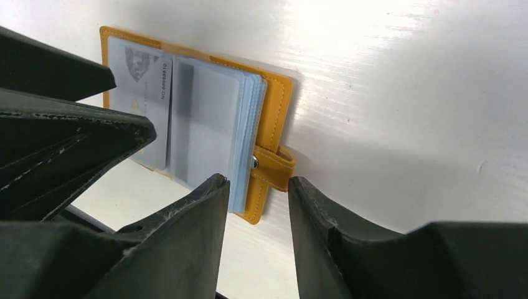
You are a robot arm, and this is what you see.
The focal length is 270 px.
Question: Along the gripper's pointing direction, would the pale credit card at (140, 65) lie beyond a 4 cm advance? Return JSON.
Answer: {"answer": true}

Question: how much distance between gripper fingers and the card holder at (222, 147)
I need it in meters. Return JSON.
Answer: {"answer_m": 0.042}

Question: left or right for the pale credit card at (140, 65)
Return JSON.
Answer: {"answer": "left"}

